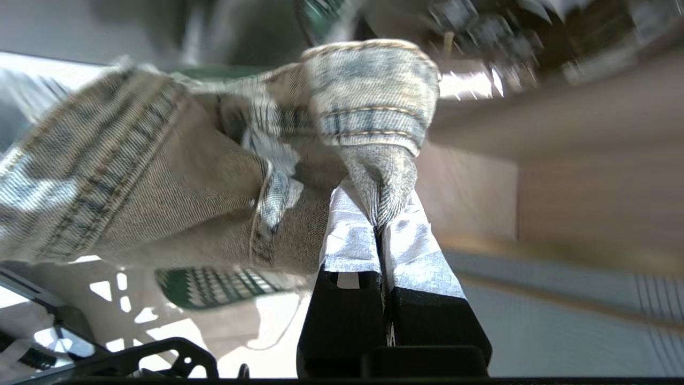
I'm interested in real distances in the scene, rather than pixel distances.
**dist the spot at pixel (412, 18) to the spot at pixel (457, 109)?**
15.5 inches

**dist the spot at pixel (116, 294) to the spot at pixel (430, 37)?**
31.5 inches

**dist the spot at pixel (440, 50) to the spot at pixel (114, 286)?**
31.5 inches

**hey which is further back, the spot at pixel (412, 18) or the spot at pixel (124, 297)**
the spot at pixel (124, 297)

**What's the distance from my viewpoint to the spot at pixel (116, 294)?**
29.0 inches

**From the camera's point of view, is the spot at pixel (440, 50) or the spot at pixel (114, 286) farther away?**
the spot at pixel (114, 286)

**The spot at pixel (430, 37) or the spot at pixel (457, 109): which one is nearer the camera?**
the spot at pixel (430, 37)

